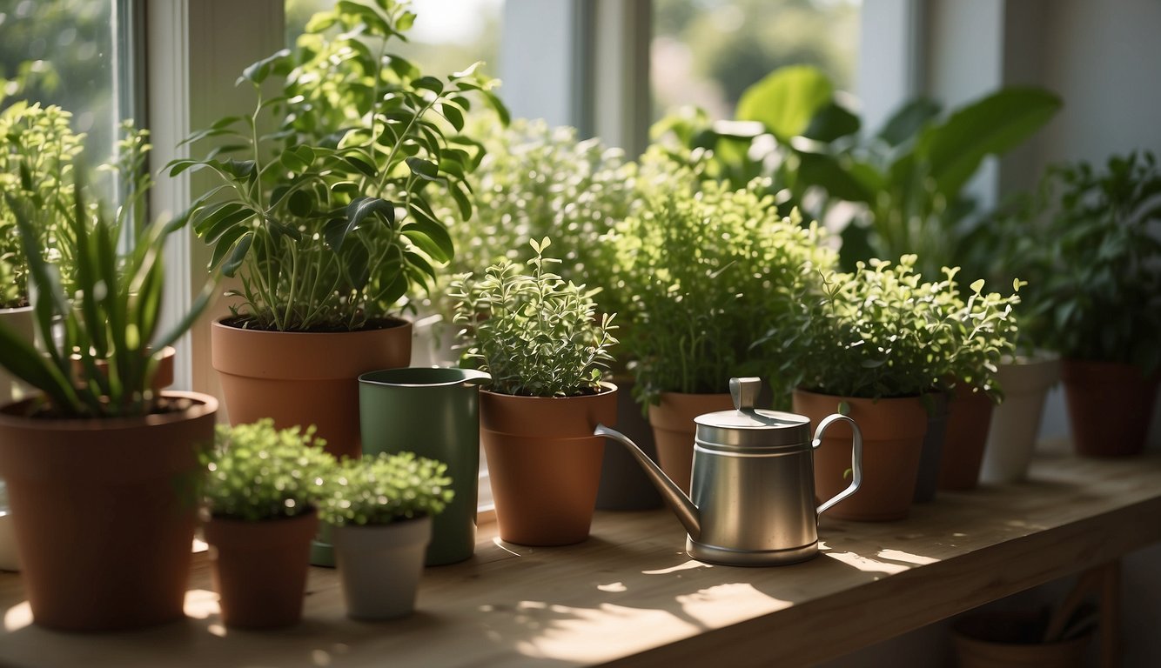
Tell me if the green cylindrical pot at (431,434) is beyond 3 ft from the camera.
yes
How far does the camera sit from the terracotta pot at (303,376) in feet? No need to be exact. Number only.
5
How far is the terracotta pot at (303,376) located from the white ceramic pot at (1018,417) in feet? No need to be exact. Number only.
3
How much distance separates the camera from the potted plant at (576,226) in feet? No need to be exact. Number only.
6
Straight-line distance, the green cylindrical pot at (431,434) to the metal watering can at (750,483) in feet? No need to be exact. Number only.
1
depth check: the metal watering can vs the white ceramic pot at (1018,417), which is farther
white ceramic pot
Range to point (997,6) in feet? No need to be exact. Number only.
8
